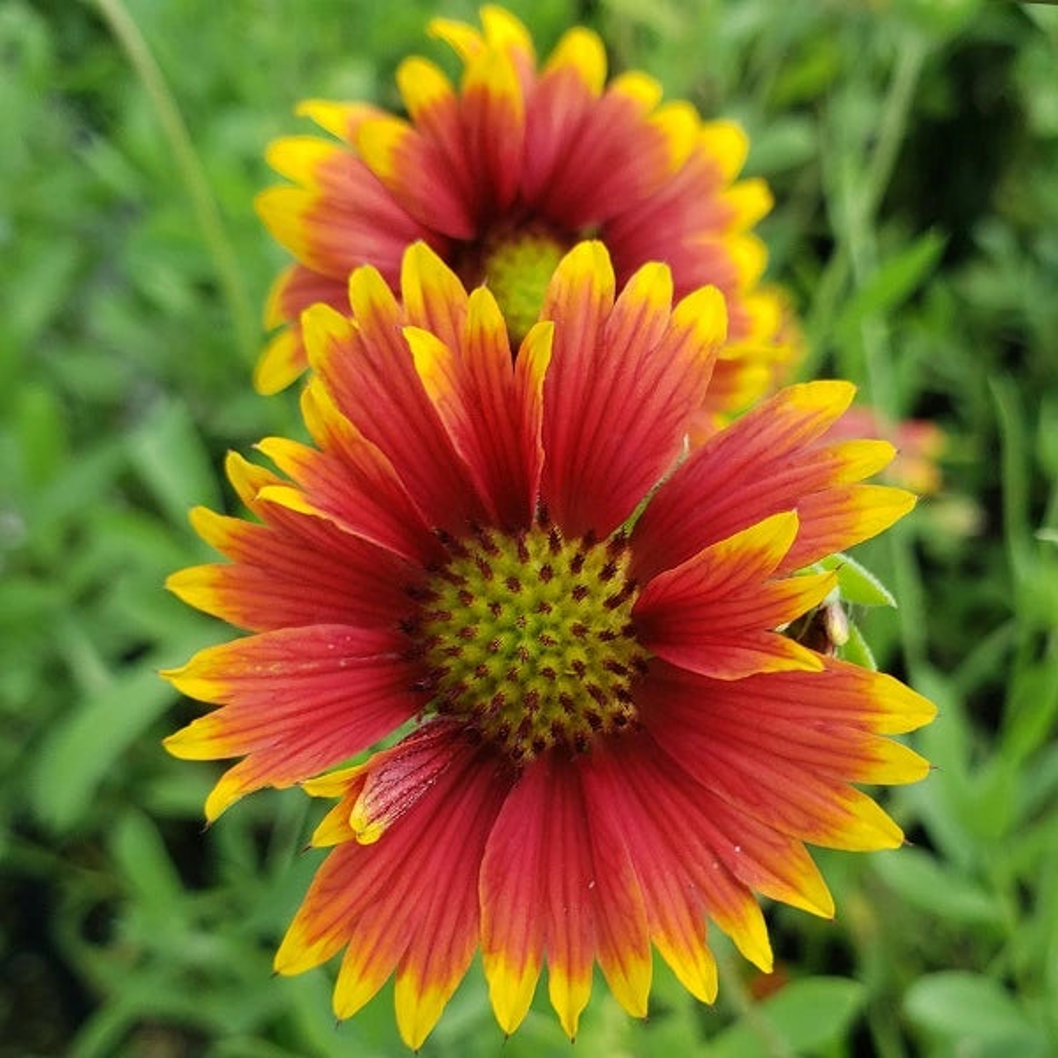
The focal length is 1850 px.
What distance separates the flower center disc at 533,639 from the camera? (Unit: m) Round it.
0.17 m.
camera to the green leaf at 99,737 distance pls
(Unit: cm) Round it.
24 cm.
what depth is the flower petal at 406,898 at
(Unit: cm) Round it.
16 cm.
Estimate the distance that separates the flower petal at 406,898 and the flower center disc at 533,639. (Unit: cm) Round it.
3 cm.
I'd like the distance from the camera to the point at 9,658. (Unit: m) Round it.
0.26 m.
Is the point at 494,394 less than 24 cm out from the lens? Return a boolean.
True
